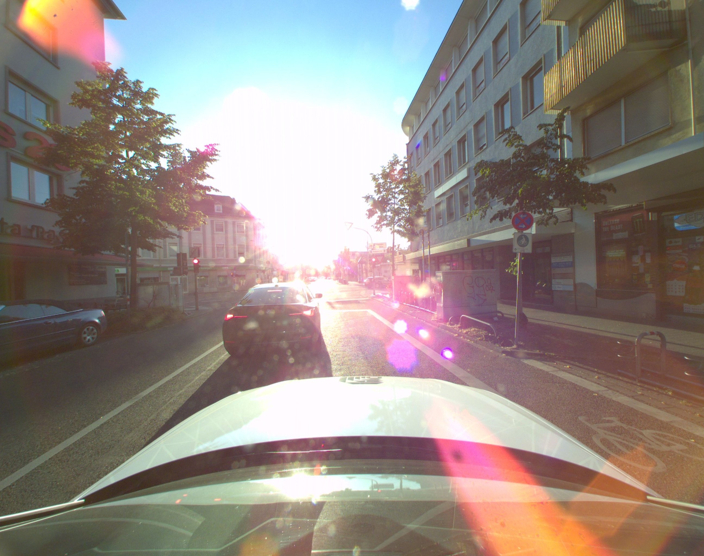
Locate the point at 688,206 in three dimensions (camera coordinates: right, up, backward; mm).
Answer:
(8008, 1678, -6366)

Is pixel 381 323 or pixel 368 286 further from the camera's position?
pixel 368 286

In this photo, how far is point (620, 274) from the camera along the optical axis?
26.4 ft

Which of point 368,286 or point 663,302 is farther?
point 368,286

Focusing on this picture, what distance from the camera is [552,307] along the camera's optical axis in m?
10.1

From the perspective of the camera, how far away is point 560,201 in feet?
17.2

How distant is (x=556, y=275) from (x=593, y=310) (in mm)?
1723

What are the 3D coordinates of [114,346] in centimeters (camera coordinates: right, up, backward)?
(-649, -183, -705)

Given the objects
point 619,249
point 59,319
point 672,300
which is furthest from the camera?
point 619,249

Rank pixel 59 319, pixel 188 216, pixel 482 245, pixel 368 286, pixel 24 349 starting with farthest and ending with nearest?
pixel 368 286, pixel 482 245, pixel 188 216, pixel 59 319, pixel 24 349

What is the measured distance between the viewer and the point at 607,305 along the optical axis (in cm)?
836

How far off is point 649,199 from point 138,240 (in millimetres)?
17633

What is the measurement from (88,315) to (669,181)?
1576 centimetres

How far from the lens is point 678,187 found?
6607 millimetres

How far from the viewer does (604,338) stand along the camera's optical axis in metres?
5.67

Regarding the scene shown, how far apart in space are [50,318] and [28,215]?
716 cm

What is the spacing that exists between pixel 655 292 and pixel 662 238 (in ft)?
4.68

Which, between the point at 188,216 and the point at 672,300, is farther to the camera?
the point at 188,216

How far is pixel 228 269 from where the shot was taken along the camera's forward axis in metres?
39.6

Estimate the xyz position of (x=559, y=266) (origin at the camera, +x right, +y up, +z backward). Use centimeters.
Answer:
(764, 38, -993)

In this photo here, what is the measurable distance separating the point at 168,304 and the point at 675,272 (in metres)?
17.7

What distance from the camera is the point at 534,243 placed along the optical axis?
13.4m

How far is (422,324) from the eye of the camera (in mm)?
8475
